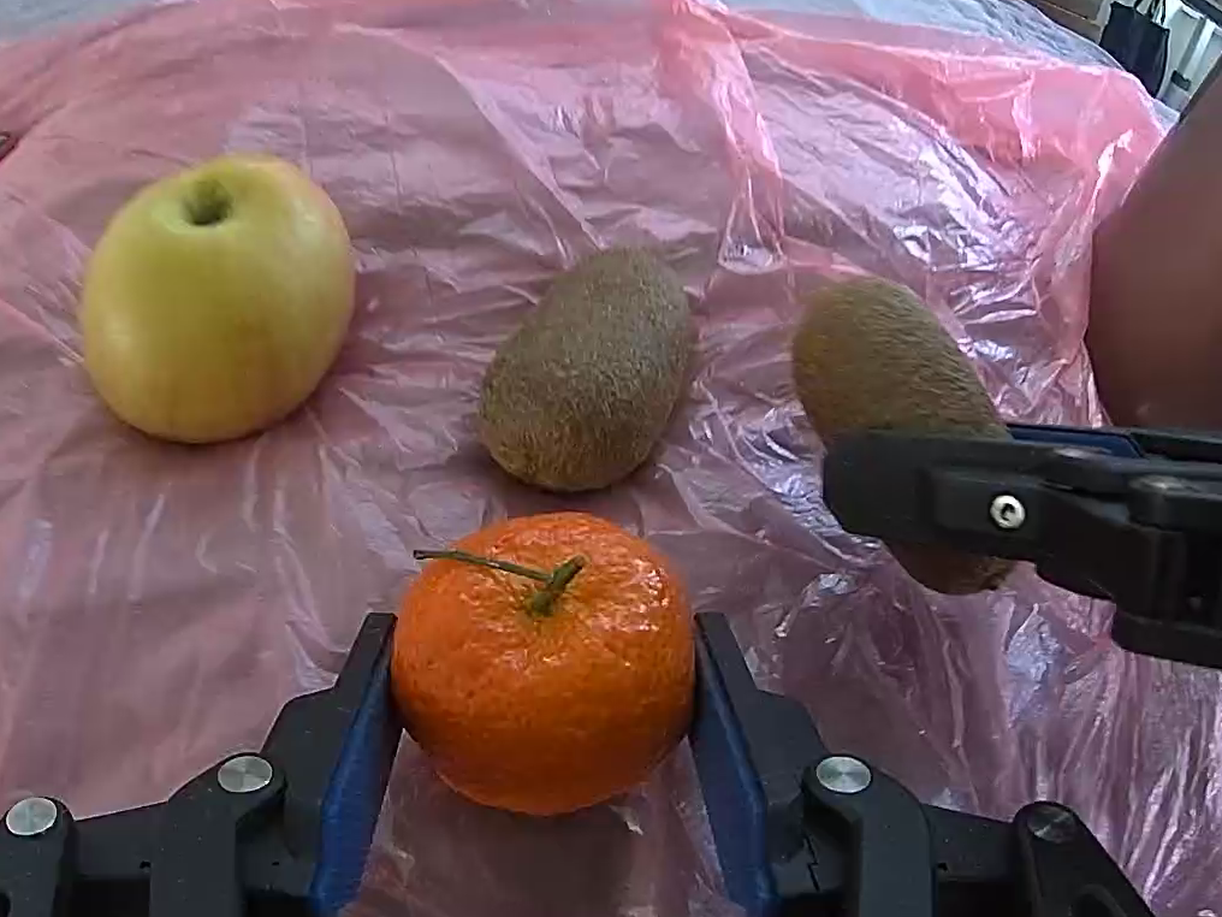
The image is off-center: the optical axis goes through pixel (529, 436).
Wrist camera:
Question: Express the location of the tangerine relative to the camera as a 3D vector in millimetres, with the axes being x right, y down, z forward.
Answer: (1, 27, 96)

